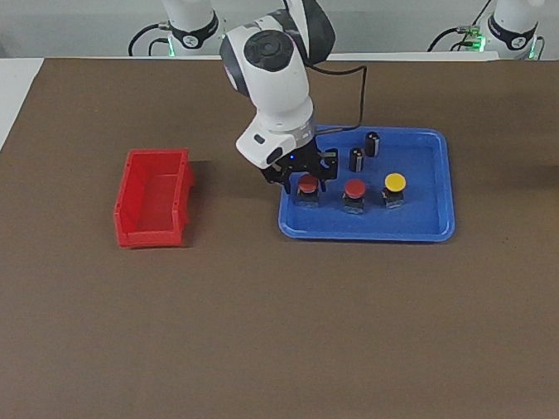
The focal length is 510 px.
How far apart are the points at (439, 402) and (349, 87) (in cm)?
69.7
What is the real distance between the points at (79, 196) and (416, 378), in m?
0.73
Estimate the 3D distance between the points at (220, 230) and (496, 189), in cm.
55.6
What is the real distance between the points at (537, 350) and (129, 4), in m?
1.72
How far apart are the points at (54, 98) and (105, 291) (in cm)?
51.5
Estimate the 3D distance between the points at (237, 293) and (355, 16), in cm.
130.1
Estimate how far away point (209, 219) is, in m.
0.99
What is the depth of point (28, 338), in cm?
84.9
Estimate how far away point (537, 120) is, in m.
1.14
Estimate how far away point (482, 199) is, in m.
1.02
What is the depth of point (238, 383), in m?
0.82
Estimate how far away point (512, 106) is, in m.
1.16
